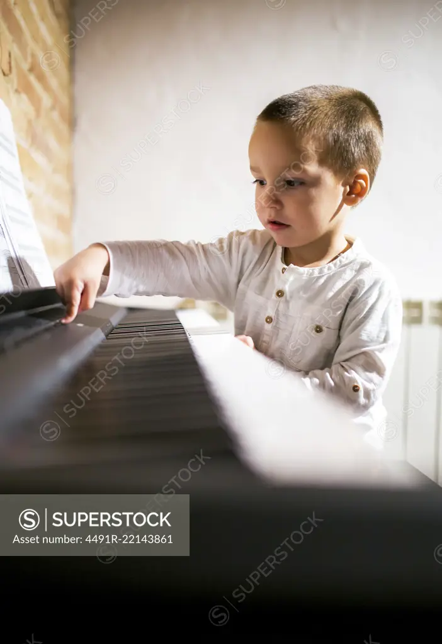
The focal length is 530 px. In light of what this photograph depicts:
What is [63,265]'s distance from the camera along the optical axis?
1.70ft

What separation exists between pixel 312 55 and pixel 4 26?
0.59m

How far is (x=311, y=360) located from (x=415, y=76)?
812mm

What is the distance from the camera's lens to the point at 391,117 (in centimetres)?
112

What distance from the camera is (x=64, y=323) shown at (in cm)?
46

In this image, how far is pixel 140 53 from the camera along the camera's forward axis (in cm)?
117

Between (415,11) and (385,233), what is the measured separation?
1.46ft

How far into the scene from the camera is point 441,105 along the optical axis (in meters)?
1.15

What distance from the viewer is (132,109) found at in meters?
1.21

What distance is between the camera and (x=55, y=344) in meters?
0.35

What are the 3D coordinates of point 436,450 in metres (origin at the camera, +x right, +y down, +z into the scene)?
(0.69, 0.41, 1.69)

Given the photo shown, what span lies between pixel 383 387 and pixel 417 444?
1.22m

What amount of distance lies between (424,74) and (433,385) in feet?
3.00

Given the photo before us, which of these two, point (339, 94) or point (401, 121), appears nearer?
point (339, 94)

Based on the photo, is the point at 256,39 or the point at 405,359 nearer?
the point at 256,39

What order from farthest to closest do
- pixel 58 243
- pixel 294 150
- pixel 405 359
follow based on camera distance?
pixel 405 359, pixel 58 243, pixel 294 150

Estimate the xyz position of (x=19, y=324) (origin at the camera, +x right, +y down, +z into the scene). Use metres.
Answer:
(-0.15, 0.00, 0.39)

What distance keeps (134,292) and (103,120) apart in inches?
28.0

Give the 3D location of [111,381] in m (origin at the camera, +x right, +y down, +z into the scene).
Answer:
(-0.06, 0.03, 0.28)

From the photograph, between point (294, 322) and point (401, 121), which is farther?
point (401, 121)

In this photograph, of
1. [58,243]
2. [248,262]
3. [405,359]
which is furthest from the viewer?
[405,359]

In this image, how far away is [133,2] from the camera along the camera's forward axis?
115 cm

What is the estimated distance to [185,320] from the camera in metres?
0.60
